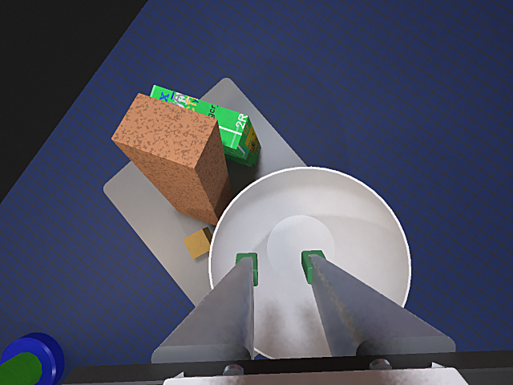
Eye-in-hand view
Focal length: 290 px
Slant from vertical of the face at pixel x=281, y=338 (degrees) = 19
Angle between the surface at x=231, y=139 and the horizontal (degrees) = 0
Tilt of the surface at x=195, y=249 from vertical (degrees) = 90
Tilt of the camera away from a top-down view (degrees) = 5
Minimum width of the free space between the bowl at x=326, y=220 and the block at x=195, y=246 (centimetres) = 3.8
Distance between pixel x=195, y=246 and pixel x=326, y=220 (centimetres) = 18.3
